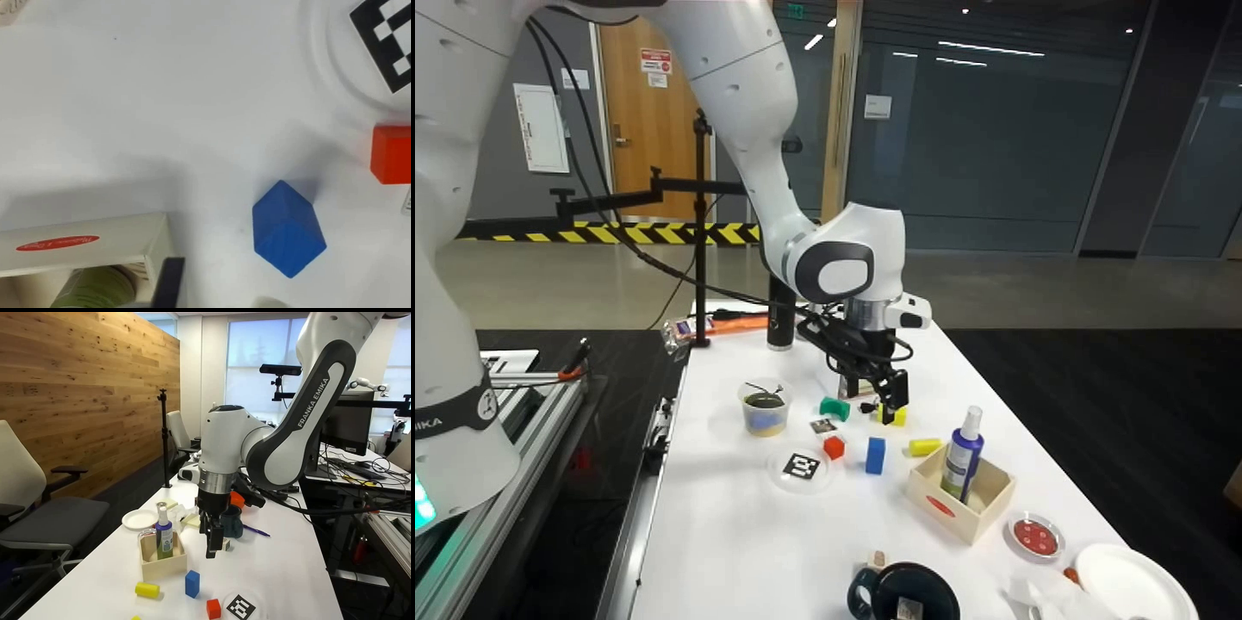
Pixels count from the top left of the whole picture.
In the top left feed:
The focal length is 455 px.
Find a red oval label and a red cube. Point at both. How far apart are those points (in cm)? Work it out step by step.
Red oval label: pixel (57, 243), depth: about 29.7 cm
Red cube: pixel (403, 153), depth: about 26.3 cm
Offset across the image: about 21.9 cm
Depth offset = 29.7 - 26.3 = 3.4 cm
Distance = sqrt(offset across the image^2 + depth offset^2) = sqrt(21.9^2 + 3.4^2) = 22.2 cm
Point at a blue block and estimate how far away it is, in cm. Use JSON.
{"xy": [289, 229], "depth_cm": 25.6}
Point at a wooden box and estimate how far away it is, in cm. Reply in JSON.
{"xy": [133, 249], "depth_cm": 27.5}
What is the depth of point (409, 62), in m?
0.269
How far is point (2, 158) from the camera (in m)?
0.311
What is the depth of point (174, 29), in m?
0.270
